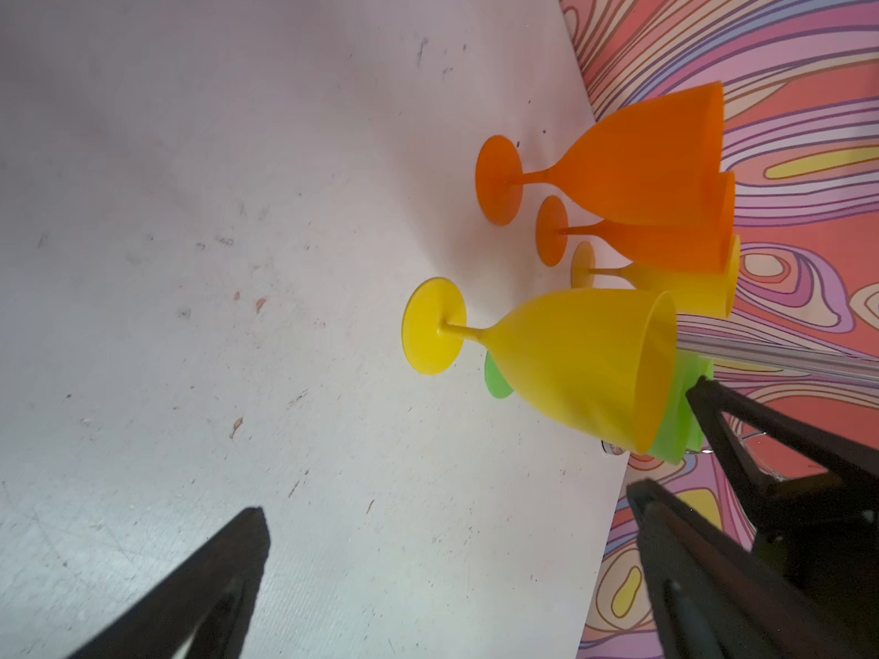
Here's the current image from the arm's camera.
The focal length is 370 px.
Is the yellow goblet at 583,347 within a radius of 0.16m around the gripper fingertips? Yes
